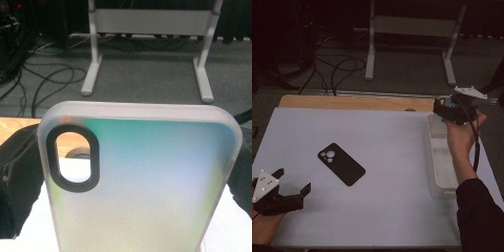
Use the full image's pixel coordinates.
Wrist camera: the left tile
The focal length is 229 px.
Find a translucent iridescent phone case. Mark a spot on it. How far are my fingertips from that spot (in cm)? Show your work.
Where the fingertips would meet: pixel (127, 138), depth ≈ 11.2 cm
Translucent iridescent phone case: pixel (140, 184), depth ≈ 8.0 cm
Ahead = object depth - fingertip depth = 8.0 - 11.2 = -3.2 cm
Right of the fingertips ≈ 0.2 cm
Down from the fingertips ≈ 1.4 cm
Straight-line distance = sqrt(ahead^2 + right^2 + down^2) = sqrt((-3.2)^2 + 0.2^2 + 1.4^2) = 3.5 cm
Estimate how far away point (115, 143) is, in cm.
7.3
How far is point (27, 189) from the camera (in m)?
0.077
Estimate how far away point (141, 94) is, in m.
1.466
